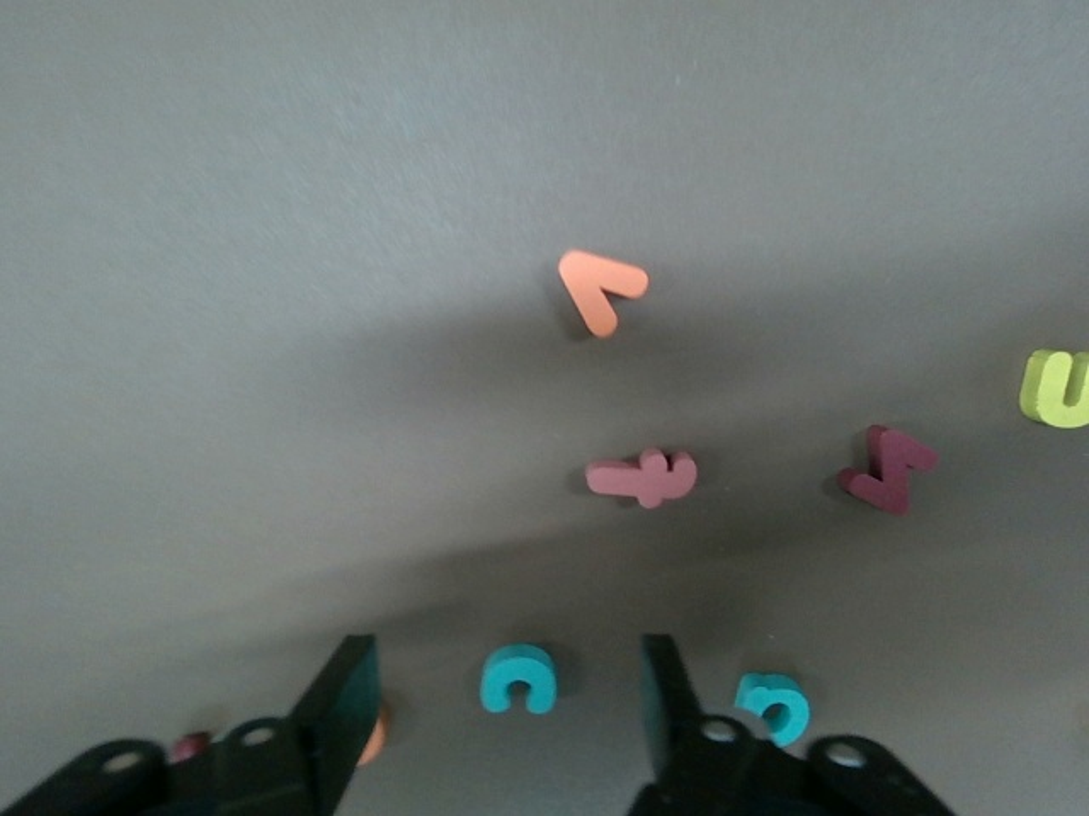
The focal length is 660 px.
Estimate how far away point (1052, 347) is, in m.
0.210
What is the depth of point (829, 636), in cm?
22.7
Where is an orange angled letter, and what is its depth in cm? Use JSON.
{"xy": [587, 274], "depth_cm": 18.9}
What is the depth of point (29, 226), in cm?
18.3
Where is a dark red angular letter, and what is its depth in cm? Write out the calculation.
Pixel: (885, 468)
Edges: (866, 503), (907, 434)
Size in the image = √((907 − 866)² + (503 − 434)²) = 80 px
Physical size ≈ 2.5 cm
Distance from the camera = focal length × physical size / size in the image = 660 × 2.5 / 80 = 20.6 cm
